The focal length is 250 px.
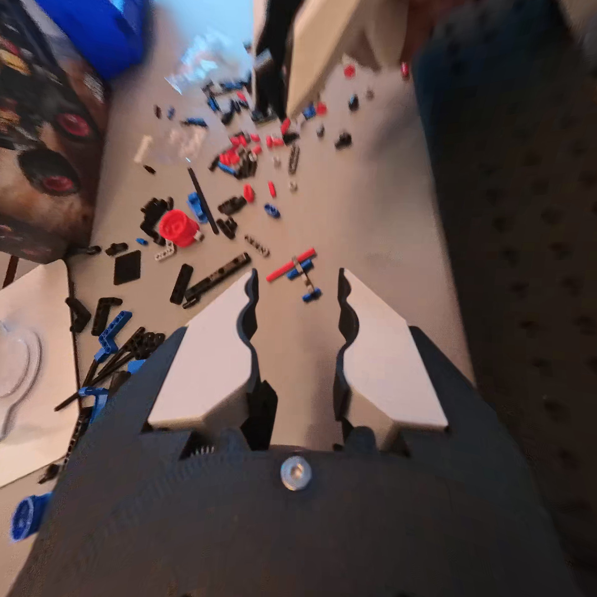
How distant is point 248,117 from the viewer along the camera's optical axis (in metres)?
0.27

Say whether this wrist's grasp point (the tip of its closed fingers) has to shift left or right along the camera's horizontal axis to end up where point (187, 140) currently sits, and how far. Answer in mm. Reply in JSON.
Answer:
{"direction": "left", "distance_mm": 129}

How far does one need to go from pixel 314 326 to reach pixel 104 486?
0.15m

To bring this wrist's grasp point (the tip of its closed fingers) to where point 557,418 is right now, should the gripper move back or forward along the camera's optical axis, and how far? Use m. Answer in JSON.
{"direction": "back", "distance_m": 0.025}

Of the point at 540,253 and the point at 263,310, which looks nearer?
the point at 540,253

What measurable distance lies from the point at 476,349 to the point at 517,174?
0.373 feet

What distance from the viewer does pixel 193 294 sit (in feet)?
0.74

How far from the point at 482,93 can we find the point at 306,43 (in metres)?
0.16

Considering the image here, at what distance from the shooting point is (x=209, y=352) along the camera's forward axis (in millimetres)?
81

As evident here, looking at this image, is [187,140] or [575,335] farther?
[187,140]

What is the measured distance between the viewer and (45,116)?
0.27m

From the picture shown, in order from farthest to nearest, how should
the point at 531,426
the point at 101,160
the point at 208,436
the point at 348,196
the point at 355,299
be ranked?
the point at 101,160, the point at 348,196, the point at 531,426, the point at 355,299, the point at 208,436

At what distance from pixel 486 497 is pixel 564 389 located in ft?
0.42

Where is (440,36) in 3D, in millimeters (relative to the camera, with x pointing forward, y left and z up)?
(201, -114, 211)

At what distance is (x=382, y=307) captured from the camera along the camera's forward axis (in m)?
0.10

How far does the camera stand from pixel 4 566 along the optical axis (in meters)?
0.23

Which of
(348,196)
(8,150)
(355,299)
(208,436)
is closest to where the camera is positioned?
(208,436)

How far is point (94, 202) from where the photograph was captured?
30.9cm

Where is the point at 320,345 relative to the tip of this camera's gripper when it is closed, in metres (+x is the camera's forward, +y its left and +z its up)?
(0.038, -0.017, -0.051)

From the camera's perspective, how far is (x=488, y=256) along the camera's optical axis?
0.15m

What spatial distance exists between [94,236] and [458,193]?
372mm

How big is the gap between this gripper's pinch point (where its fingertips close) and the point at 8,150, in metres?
0.31

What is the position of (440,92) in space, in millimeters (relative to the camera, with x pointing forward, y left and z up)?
(192, -109, 158)

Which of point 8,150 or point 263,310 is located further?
point 8,150

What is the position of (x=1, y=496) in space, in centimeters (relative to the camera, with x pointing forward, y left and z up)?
(24.7, 29.3, -19.5)

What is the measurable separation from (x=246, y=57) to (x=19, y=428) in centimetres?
47.3

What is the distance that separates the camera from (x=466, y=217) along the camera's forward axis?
16.6cm
